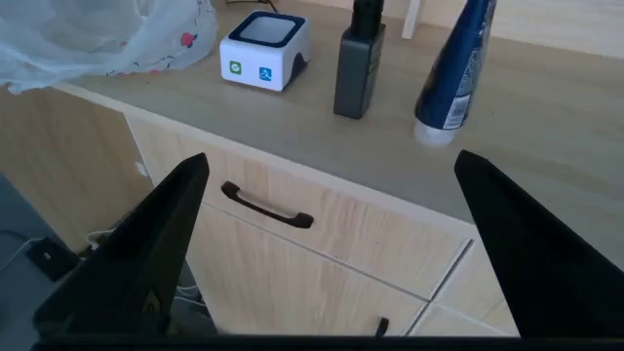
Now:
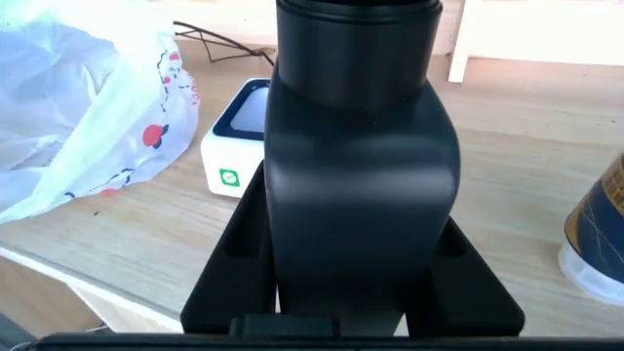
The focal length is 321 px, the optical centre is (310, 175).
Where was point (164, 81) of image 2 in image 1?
[198, 2]
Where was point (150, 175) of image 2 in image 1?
[182, 66]
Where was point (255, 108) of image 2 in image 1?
[257, 27]
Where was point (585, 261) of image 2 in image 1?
[419, 121]
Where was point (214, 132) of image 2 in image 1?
[230, 37]
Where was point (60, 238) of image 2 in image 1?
[126, 92]
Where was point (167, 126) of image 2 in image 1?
[196, 35]
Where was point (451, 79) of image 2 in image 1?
[403, 36]
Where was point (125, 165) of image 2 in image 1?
[169, 53]
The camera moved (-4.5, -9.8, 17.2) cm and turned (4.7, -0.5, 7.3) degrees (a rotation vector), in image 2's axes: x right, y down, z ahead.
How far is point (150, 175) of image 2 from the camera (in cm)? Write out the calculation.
Match in image 1: (182, 66)
Lens distortion: small
Without the rotation = (182, 66) rotated by (-4.7, 0.5, -7.3) degrees = (177, 111)
Parallax in y = 111 - 175 = -64 px
Pixels from centre = 111 - 175 = -64 px
Depth = (focal length * move down - pixels from centre * move ahead) / parallax = (321 * (-9.8) - (-64) * 17.2) / (-64) = (-3145.8 - (-1100.8)) / (-64) = -2045 / (-64) = 32.0 cm
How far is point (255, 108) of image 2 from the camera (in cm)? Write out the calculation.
Match in image 1: (257, 27)
Lens distortion: small
Without the rotation = (257, 27) rotated by (-4.7, 0.5, -7.3) degrees = (245, 65)
Parallax in y = 65 - 108 = -43 px
Pixels from centre = 65 - 175 = -110 px
Depth = (focal length * move down - pixels from centre * move ahead) / parallax = (321 * (-9.8) - (-110) * 17.2) / (-43) = (-3145.8 - (-1892)) / (-43) = -1253.8 / (-43) = 29.2 cm
